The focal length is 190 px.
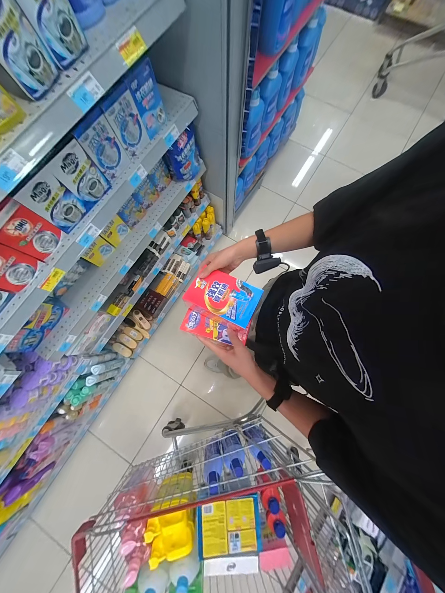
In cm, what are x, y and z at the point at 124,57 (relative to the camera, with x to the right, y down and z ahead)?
(-25.1, -61.3, 48.0)

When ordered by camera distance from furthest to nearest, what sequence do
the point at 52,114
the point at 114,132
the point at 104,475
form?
the point at 104,475, the point at 114,132, the point at 52,114

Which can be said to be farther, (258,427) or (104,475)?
(104,475)

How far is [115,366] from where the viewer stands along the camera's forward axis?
119.4 centimetres

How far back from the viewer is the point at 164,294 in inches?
50.90

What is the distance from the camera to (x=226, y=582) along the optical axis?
67.5 centimetres

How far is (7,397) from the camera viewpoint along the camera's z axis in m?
0.814

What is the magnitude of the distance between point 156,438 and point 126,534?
674 mm

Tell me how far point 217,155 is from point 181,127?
0.354m

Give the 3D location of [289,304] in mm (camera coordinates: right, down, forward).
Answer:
(135, 16, 379)

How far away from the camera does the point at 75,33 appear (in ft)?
1.334

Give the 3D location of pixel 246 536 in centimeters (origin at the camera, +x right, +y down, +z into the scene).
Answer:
(8.4, 85.9, 67.0)

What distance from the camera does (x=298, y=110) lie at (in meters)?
1.558

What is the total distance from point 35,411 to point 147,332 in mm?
626

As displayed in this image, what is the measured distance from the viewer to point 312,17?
3.211ft

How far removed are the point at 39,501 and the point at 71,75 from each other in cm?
231.4

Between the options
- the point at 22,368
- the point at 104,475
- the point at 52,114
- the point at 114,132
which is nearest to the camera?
the point at 52,114

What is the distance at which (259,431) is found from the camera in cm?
86.1

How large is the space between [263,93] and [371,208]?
119.2cm

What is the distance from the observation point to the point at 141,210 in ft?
2.928

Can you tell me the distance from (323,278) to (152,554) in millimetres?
1060

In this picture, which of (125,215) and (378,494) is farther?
(125,215)
